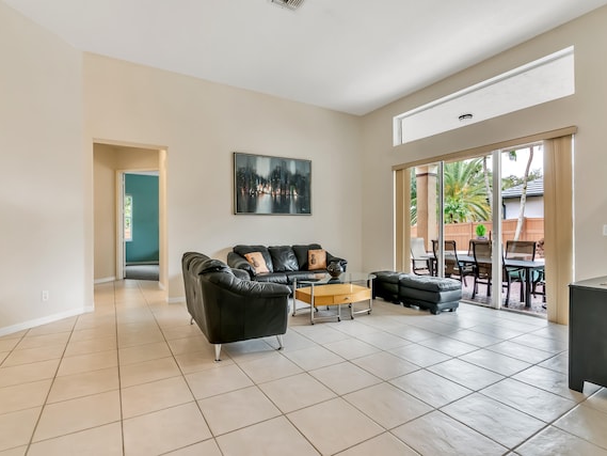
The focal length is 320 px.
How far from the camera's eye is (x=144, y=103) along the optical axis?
16.3 feet

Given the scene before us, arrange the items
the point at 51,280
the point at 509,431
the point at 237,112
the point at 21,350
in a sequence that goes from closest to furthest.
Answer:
1. the point at 509,431
2. the point at 21,350
3. the point at 51,280
4. the point at 237,112

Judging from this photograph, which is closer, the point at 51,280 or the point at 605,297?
the point at 605,297

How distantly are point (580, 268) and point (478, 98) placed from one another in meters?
2.86

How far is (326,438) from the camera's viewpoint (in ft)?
6.05

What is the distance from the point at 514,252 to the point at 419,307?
1625mm

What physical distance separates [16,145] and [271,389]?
157 inches

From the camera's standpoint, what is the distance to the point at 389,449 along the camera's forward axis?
5.77 feet

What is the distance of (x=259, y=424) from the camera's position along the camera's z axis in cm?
197

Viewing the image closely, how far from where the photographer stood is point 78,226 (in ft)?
14.6

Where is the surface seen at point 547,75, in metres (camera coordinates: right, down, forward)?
(3.26, -2.03, 4.39)

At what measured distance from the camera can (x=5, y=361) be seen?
2888 mm

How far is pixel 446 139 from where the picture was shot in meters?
5.50

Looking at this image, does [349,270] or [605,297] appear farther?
[349,270]

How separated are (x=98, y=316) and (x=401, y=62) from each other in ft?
18.6

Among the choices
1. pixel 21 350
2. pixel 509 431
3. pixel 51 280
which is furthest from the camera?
pixel 51 280

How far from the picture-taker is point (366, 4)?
11.9 ft

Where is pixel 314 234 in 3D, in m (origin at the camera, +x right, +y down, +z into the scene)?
(0.21, 0.13, 6.61)

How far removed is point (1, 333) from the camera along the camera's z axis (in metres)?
3.55

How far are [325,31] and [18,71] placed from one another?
3705mm

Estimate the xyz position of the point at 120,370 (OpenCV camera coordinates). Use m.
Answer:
(-1.56, 1.21, 2.72)

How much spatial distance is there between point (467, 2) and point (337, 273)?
356 centimetres

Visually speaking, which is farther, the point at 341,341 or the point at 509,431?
the point at 341,341
